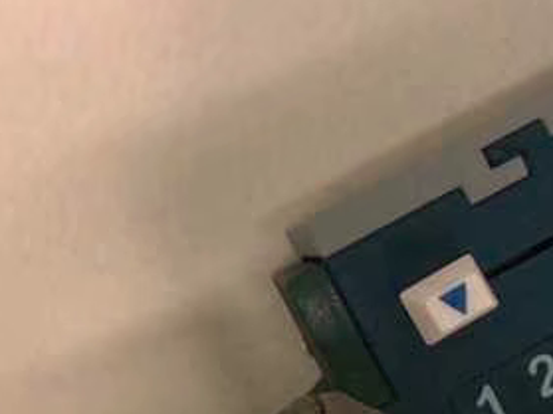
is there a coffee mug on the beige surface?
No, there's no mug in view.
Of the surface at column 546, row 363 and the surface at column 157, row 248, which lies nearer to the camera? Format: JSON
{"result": "surface at column 546, row 363"}
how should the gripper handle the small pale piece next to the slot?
Grip its sides lightly, move along the slot
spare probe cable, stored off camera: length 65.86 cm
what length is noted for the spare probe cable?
The spare probe cable is noted as 65.86 cm long.
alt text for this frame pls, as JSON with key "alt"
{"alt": "Corner of a dark teal device with a pale slider-like piece marked by a blue triangle, on a plain beige surface"}
